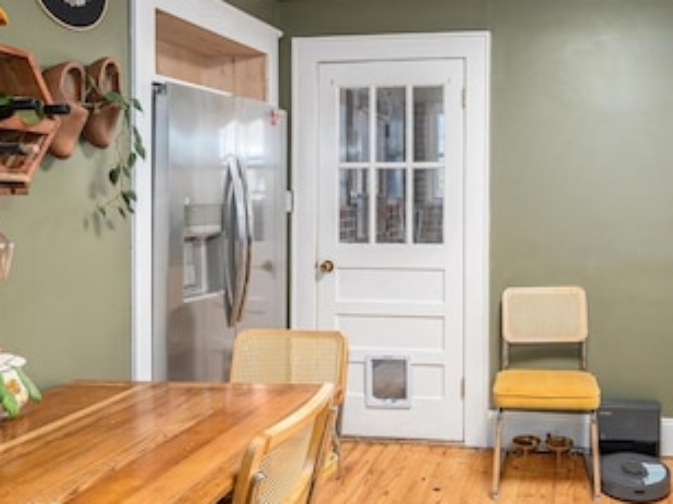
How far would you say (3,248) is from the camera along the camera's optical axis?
1985mm

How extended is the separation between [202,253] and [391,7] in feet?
5.50

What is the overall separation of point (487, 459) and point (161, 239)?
6.34ft

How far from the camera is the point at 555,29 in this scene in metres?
3.05

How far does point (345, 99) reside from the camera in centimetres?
351

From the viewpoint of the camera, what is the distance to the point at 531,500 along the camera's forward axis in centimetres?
277

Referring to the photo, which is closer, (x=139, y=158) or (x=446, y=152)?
(x=139, y=158)

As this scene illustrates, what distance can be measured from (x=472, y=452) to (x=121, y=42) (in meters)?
2.55

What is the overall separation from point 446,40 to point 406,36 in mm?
225

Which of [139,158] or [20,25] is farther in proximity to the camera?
[139,158]

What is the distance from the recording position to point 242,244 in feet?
9.91

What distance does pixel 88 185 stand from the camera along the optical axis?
2.42 m

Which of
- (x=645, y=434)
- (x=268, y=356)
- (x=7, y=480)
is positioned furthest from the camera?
(x=645, y=434)

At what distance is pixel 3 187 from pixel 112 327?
2.54 ft

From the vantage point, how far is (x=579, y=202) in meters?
3.10

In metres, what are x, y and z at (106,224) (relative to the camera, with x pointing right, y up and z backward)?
(-0.79, 0.11, -2.50)

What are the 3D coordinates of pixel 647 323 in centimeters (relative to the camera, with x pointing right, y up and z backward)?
(162, -38, -301)

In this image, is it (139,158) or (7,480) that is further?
(139,158)

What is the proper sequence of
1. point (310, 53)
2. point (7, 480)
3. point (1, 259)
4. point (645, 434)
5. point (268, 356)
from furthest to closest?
point (310, 53) > point (645, 434) > point (268, 356) > point (1, 259) > point (7, 480)

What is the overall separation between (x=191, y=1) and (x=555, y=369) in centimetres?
250

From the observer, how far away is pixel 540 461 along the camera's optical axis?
3.13m

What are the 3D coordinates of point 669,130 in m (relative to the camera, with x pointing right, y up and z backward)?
(1.72, 0.62, -2.89)

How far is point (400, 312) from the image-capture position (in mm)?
3486
